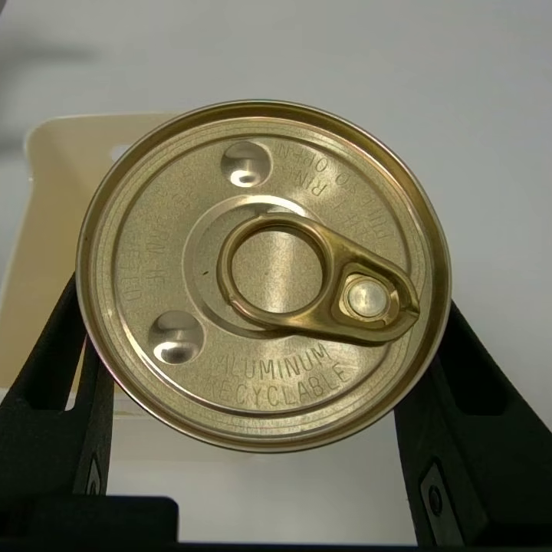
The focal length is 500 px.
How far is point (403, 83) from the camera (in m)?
0.39
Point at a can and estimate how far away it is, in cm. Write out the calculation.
Location: (264, 269)
Edge pixels: (76, 276), (450, 276)
Apparent span = 450 − 76 = 374 px
True span ≈ 7.0 cm
Distance from the camera = focal length × true span / apparent span = 500 × 7.0 / 374 = 9.4 cm
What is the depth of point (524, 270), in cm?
30.2
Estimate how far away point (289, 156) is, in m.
0.10
